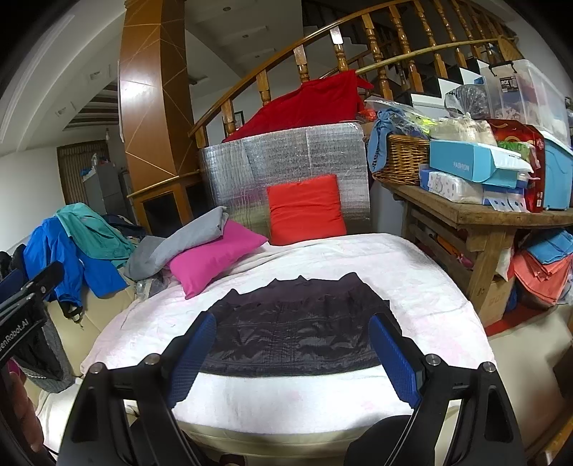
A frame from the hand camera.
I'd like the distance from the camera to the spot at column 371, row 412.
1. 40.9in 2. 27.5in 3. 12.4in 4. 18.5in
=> 3. 12.4in
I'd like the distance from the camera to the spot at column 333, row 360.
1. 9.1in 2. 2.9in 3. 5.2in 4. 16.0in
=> 4. 16.0in
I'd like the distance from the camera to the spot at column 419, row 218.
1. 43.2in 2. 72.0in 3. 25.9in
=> 1. 43.2in
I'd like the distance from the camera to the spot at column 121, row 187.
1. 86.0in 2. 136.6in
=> 2. 136.6in
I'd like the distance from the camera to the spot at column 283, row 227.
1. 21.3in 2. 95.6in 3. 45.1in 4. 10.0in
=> 3. 45.1in
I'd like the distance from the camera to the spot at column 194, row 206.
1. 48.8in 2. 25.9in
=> 1. 48.8in
